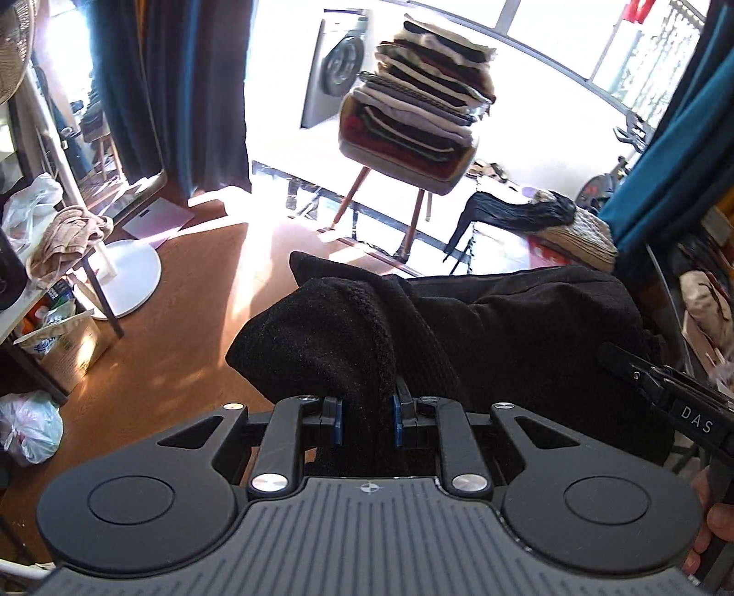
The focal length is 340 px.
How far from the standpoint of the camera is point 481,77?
98.8 centimetres

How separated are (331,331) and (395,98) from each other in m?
1.211

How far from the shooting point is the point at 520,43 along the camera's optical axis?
1693 millimetres

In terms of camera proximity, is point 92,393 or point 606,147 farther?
point 606,147

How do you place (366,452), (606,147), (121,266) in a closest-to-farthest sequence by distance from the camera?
(366,452), (121,266), (606,147)

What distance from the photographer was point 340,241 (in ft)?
4.686

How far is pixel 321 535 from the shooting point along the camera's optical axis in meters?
0.047

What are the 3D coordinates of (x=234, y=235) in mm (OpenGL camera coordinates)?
(-544, 271, -1300)

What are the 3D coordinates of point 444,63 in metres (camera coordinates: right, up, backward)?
(0.282, 0.875, -1.007)

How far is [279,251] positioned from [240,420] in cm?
126.6

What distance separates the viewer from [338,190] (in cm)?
168.2

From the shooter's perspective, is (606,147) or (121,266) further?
(606,147)

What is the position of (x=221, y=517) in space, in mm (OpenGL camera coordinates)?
(-26, -38, -48)

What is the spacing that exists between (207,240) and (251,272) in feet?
0.812

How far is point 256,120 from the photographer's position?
5.143 ft

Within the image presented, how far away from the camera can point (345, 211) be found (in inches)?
61.73

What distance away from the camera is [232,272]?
1.172 m

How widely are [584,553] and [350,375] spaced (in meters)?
0.106

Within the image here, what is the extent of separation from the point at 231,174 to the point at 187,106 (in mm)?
389

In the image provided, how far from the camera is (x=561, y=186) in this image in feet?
7.280

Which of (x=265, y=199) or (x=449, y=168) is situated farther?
(x=265, y=199)

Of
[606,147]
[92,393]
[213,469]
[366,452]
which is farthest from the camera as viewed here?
[606,147]

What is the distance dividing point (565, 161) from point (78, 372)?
2.963 meters
